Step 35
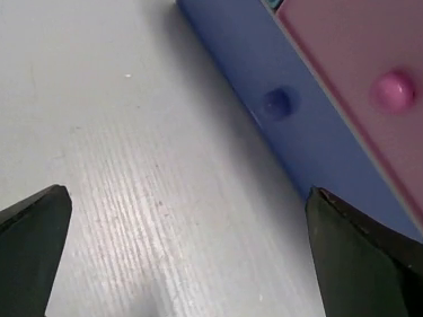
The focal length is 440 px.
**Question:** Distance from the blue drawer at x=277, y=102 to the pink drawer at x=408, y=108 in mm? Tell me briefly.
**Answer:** I get 87 millimetres.

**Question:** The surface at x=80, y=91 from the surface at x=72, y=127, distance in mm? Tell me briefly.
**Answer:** Roughly 26 millimetres in a straight line.

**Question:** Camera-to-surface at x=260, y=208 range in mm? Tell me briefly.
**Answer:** 292 millimetres from the camera.

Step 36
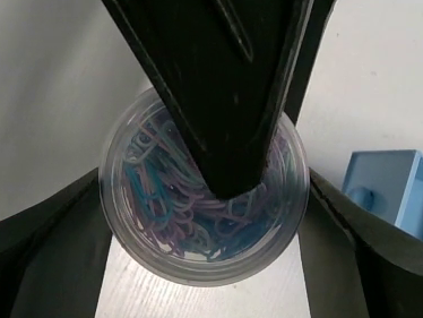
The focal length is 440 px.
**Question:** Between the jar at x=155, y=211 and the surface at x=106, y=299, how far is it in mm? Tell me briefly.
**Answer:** About 275 millimetres apart.

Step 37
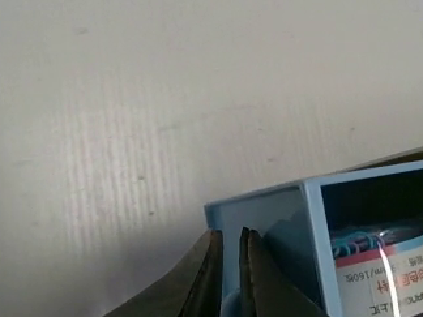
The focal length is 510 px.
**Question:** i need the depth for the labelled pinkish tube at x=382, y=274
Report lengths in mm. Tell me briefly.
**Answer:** Somewhere near 131 millimetres.

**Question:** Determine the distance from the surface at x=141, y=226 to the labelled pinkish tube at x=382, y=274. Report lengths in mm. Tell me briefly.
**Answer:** My estimate is 149 millimetres.

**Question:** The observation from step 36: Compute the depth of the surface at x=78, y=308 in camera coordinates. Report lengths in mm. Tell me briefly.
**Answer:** 113 millimetres from the camera.

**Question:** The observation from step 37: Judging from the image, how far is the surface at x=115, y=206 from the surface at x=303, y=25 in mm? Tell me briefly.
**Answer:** Looks like 155 millimetres.

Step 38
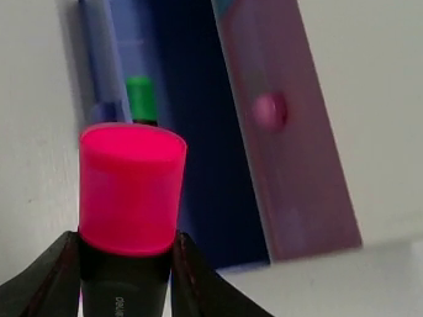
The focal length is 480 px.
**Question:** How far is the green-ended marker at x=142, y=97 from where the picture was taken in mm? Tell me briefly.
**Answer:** Approximately 337 millimetres.

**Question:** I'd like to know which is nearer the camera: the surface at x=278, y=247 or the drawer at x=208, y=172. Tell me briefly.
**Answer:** Pretty sure it's the surface at x=278, y=247.

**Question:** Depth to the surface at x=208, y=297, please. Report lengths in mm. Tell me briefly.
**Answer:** It's 93 millimetres away.

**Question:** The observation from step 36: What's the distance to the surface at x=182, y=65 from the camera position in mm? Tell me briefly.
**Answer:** 108 millimetres from the camera.

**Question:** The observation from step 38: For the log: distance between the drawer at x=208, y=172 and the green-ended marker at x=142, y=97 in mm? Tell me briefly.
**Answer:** I'd say 73 millimetres.

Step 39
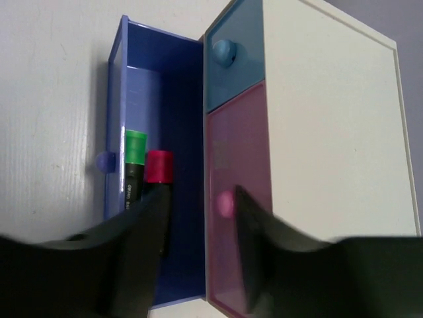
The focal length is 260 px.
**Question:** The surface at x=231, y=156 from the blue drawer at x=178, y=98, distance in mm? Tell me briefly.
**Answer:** Approximately 144 millimetres.

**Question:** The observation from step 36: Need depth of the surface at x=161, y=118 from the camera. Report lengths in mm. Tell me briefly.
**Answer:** 128 millimetres, roughly.

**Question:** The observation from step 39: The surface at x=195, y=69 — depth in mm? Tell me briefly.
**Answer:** It's about 282 millimetres away.

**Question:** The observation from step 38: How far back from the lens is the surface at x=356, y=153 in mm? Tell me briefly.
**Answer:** Maybe 210 millimetres.

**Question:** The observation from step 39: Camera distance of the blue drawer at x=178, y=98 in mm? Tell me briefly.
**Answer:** That's 299 millimetres.

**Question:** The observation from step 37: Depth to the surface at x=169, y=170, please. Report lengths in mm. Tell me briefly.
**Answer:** It's roughly 267 millimetres from the lens.

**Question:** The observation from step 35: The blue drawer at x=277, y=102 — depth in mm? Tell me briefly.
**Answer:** The depth is 271 millimetres.

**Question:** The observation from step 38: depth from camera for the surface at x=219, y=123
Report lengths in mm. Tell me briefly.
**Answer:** Roughly 374 millimetres.

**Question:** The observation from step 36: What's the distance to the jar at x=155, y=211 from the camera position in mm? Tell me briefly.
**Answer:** Around 126 millimetres.

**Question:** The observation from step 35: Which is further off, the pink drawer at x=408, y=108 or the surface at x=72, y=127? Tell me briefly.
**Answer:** The surface at x=72, y=127 lies farther out.

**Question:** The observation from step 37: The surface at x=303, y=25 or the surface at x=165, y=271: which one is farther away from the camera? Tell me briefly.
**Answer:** The surface at x=303, y=25 is farther.

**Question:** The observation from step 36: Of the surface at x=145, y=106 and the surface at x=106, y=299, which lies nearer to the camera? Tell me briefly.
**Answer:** It looks like the surface at x=145, y=106 is nearer.

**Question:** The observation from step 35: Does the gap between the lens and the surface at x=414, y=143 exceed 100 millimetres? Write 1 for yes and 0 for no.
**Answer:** 1

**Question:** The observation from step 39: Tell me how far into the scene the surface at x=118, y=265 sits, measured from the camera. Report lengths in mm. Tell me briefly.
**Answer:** It's roughly 73 millimetres from the lens.

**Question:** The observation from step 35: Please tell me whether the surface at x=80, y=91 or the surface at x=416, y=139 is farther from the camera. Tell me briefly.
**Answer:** The surface at x=80, y=91 is the farther one.

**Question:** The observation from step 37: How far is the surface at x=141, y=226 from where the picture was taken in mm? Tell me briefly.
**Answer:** 257 millimetres from the camera.

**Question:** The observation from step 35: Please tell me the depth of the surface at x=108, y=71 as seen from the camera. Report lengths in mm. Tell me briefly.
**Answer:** 294 millimetres.

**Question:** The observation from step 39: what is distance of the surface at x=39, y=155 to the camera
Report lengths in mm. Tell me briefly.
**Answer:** Looks like 225 millimetres.

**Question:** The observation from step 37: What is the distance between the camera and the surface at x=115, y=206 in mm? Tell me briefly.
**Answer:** Approximately 255 millimetres.

